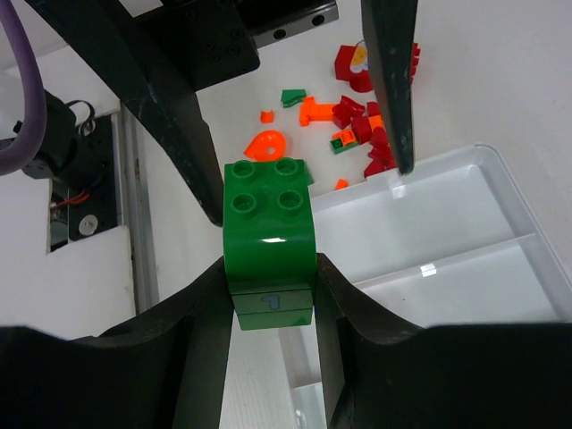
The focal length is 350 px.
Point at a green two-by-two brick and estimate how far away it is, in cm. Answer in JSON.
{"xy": [271, 263], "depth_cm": 12.3}
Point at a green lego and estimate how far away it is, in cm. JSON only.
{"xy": [290, 97], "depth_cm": 47.6}
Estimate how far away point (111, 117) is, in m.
0.549
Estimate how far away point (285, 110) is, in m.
0.486
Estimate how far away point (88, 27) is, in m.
0.118
